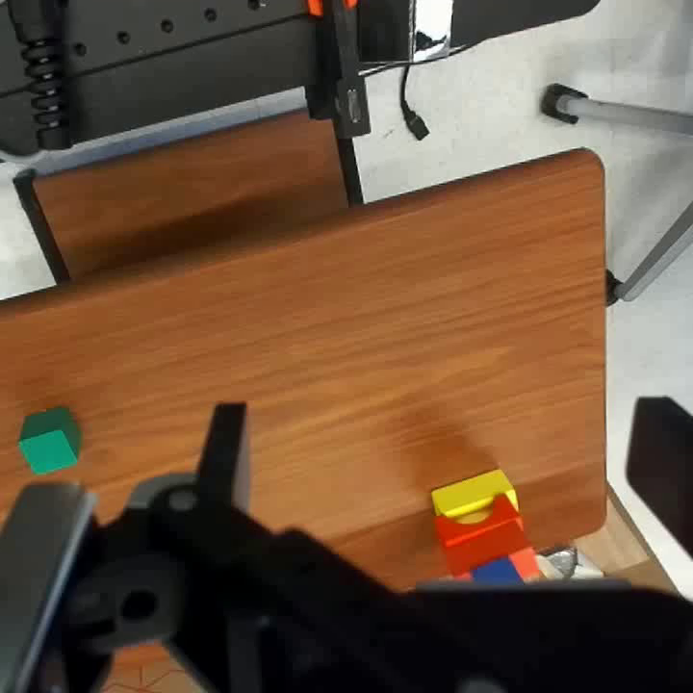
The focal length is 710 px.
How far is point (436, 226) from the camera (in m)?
0.47
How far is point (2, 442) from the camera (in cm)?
48.7
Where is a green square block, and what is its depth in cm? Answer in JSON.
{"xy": [51, 429], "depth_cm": 45.3}
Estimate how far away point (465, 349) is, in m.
0.52
